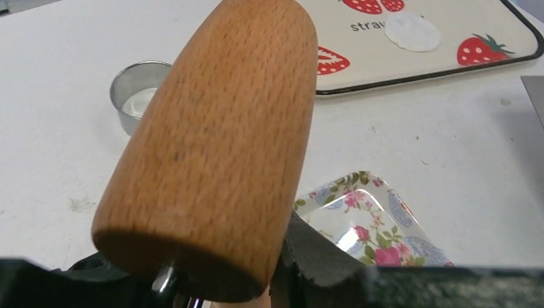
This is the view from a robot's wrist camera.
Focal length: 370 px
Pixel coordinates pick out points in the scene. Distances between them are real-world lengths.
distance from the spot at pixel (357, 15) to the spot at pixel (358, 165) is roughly 222 mm
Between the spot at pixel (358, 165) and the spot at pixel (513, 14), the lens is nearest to the spot at pixel (358, 165).
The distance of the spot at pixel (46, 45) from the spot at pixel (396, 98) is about 382 mm.
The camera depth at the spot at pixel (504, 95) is 441 mm.
